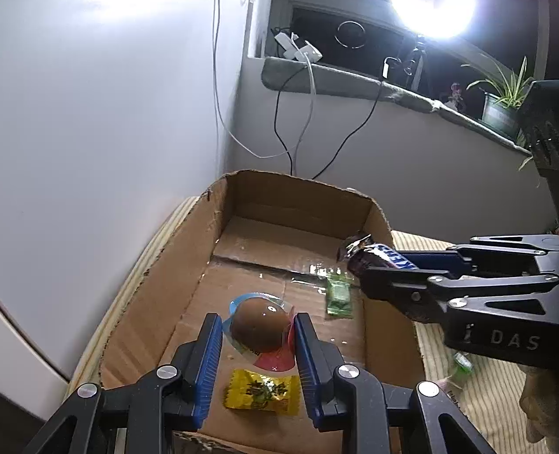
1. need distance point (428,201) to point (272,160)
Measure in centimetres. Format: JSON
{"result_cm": 45.0}
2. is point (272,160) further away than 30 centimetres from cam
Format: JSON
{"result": true}
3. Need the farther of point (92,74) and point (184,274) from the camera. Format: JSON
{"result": "point (184,274)"}
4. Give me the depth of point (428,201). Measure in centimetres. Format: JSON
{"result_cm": 68.7}
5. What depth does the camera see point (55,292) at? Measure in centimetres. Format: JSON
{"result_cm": 13.2}
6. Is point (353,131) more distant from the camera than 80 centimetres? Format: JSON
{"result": false}
